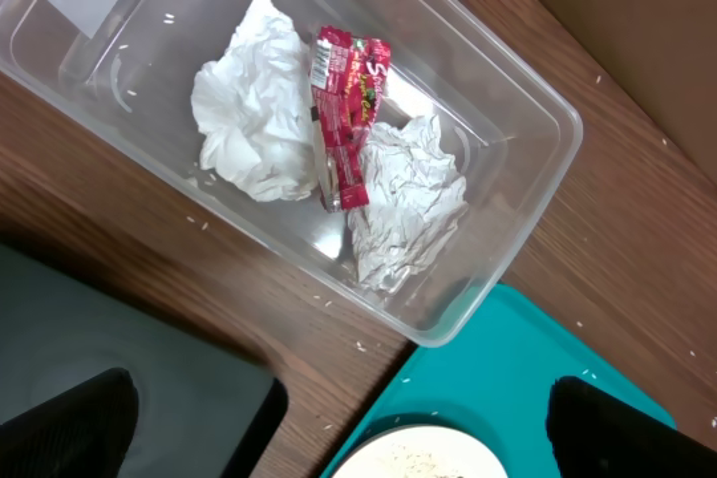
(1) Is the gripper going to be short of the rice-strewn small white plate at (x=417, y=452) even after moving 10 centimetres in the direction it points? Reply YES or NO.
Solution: YES
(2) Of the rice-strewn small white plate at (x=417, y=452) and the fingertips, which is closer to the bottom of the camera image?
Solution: the rice-strewn small white plate at (x=417, y=452)
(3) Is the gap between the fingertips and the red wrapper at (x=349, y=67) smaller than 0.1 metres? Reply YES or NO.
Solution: NO
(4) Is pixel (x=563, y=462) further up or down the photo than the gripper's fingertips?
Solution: down
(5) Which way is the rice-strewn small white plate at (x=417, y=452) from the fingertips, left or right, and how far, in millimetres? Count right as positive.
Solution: 67
